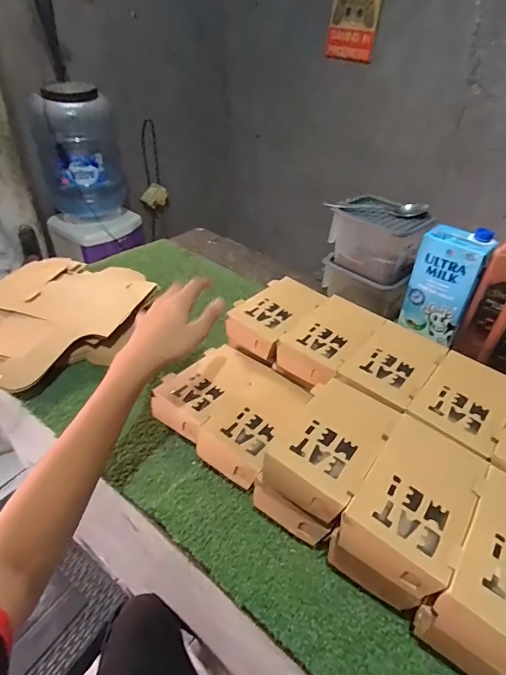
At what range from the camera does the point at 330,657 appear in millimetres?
356

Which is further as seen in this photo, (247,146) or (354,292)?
(247,146)

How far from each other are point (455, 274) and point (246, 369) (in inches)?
14.06

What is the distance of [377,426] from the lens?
0.429 metres

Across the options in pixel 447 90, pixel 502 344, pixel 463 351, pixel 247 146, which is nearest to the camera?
pixel 502 344

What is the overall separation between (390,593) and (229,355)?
0.348m

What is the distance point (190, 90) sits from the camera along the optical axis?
1839 millimetres

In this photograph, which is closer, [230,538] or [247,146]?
[230,538]

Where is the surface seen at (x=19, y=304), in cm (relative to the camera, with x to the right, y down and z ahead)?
(-39.3, -5.5, 67.2)

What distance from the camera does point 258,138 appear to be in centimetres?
203.1

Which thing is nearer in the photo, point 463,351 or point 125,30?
point 463,351

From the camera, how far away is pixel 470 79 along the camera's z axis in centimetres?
143.4

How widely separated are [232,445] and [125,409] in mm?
133

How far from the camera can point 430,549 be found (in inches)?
12.88

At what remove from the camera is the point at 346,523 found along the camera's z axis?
347 millimetres

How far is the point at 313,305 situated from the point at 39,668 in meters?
0.893

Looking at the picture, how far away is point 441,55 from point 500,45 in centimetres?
21.2

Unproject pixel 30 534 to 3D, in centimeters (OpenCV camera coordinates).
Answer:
(-19.5, 17.2, 35.1)

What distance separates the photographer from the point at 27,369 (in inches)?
22.46

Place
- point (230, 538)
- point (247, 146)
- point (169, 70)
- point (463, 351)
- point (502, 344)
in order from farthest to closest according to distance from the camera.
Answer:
point (247, 146) → point (169, 70) → point (463, 351) → point (502, 344) → point (230, 538)

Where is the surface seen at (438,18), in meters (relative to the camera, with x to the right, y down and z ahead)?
(0.671, -1.152, 1.443)

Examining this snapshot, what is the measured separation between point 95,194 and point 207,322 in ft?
3.955

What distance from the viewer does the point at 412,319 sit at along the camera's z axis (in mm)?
707
